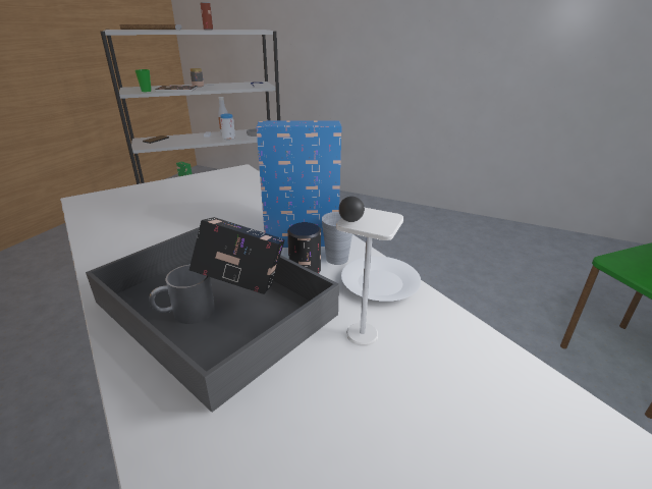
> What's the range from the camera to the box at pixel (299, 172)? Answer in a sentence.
From where the picture was taken, the box at pixel (299, 172) is about 92.6 cm away.
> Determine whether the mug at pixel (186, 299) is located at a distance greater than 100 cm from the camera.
no
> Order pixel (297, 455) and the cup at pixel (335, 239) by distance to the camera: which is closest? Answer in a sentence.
Checking pixel (297, 455) against the cup at pixel (335, 239), the one with less depth is pixel (297, 455).
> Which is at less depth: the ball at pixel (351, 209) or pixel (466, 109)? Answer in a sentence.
Of the ball at pixel (351, 209) and pixel (466, 109), the camera is closer to the ball at pixel (351, 209).
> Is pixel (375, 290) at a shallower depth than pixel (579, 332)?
yes
